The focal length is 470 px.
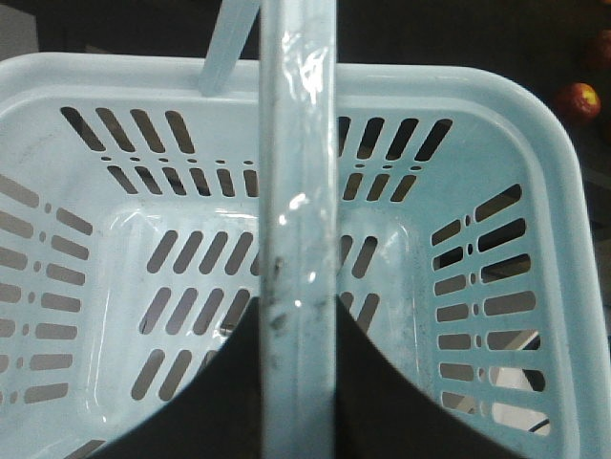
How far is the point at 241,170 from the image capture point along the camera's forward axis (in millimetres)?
283

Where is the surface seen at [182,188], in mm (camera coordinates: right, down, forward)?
(-76, -15, 323)

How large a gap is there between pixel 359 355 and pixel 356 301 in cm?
24.4

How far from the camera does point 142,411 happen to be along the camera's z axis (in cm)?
29.8

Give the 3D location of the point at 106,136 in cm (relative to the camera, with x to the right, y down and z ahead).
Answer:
(-9.7, -3.9, 24.7)

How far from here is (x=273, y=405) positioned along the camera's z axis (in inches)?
3.06

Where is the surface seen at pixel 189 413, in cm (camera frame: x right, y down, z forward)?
(-1.5, 2.9, 6.9)

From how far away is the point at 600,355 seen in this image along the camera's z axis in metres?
0.174

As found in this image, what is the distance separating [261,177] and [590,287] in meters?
0.154

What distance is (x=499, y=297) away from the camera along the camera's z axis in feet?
0.799

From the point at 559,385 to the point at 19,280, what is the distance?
0.833ft

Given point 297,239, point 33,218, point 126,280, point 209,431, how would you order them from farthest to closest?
point 126,280 > point 33,218 > point 297,239 > point 209,431

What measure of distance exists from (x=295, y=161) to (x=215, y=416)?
4.6cm

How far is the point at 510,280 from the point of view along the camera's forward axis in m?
0.221

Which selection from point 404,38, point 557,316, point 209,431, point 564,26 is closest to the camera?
point 209,431

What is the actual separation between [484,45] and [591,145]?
0.909 feet

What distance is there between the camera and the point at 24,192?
0.797 ft

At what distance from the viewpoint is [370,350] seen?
0.280 feet

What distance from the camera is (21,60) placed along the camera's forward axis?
204mm

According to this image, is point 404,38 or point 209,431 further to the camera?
point 404,38

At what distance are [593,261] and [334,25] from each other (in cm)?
15.4

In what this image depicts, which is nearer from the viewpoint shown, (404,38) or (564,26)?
(404,38)

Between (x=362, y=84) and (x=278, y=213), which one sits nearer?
(x=278, y=213)
